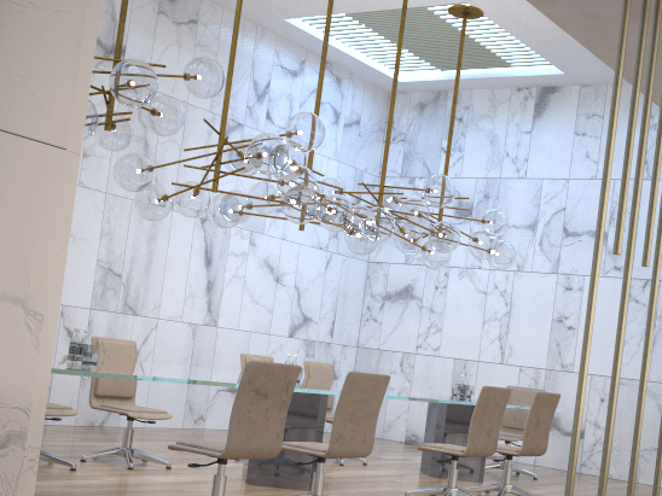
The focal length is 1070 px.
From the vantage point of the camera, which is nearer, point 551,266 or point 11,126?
point 11,126

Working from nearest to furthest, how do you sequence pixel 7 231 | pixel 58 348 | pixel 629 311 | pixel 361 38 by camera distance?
pixel 7 231, pixel 58 348, pixel 629 311, pixel 361 38

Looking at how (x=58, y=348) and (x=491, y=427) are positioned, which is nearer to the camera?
(x=491, y=427)

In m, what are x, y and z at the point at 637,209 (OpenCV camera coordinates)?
(0.90, -0.11, 3.14)

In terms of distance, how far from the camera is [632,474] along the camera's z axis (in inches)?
128

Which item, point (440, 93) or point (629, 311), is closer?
point (629, 311)

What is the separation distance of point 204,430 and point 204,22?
15.8 ft

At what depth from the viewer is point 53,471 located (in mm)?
7733

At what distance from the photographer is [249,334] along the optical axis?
1356 centimetres

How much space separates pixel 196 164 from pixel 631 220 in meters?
9.90

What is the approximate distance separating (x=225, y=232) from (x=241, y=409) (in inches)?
281

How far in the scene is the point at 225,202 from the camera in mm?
8437

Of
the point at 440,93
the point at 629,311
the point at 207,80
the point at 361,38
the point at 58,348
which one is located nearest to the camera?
the point at 207,80

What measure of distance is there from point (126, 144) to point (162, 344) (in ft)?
16.7

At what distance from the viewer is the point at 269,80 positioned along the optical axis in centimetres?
1369

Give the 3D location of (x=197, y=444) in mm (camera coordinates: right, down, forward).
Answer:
(-785, 1159, 6284)

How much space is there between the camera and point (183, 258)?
41.2ft

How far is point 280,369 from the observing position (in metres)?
6.29

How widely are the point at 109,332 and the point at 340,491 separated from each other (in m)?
4.18

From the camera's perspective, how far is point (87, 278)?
11.4 m

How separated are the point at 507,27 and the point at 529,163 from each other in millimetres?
2603

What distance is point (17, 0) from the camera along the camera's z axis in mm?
1070

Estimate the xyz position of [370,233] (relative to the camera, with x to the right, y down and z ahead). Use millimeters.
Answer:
(300, -108, 8158)
